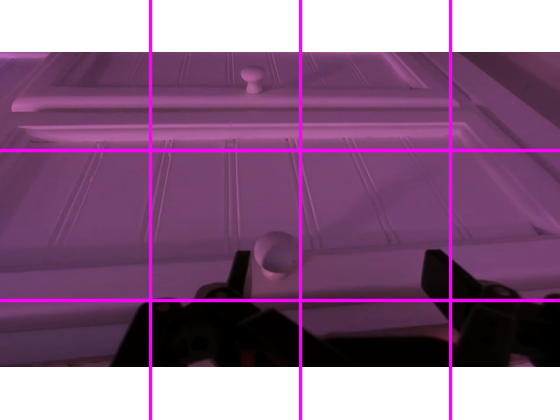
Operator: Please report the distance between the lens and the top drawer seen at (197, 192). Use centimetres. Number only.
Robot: 24.7
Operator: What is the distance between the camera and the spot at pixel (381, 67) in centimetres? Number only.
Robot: 42.7
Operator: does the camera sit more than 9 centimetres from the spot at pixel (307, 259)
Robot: yes
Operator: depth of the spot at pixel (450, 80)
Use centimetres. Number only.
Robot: 41.4
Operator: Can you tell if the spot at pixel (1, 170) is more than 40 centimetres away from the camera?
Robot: no
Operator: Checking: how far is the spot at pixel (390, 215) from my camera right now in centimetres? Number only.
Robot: 24.3
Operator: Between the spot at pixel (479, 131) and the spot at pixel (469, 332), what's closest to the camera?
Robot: spot at pixel (469, 332)
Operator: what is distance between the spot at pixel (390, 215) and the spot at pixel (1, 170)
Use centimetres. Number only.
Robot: 29.6
